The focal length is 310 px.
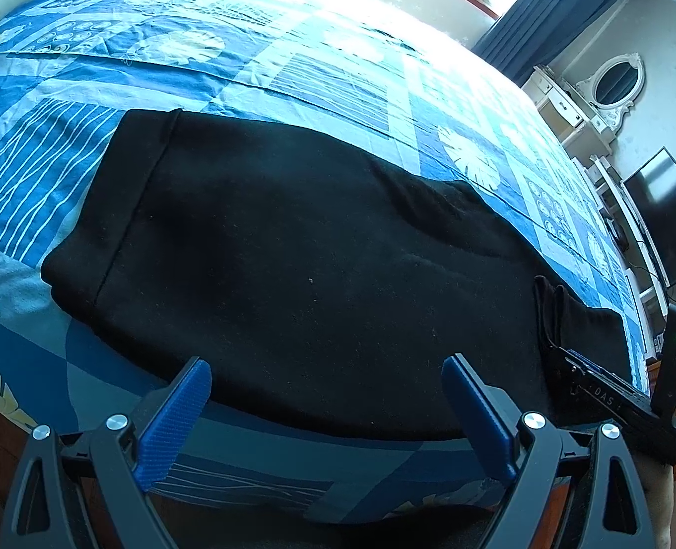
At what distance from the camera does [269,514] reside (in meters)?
0.185

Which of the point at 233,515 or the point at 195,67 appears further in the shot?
the point at 195,67

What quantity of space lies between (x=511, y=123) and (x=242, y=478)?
89.6 centimetres

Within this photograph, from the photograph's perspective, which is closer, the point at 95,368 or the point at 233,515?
the point at 95,368

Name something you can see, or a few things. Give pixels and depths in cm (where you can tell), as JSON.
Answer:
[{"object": "TV", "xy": [670, 222]}, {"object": "blue patterned quilt", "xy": [278, 53], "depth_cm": 32.5}]

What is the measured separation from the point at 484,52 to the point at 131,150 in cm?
321.1

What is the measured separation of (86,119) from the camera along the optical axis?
165 mm

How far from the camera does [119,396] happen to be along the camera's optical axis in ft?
0.402

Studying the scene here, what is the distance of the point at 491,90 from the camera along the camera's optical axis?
77.2 centimetres

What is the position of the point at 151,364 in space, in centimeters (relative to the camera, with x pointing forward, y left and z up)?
(11.9, 8.6, -4.2)

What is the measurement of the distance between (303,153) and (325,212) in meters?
0.049

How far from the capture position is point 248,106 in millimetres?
245

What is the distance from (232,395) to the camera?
124mm

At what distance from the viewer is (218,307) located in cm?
13.8

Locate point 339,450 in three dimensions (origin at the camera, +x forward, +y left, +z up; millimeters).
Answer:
(160, -2, -105)

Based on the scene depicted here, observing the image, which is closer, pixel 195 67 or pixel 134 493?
pixel 134 493

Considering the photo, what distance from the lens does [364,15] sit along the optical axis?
659mm

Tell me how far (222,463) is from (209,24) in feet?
1.759
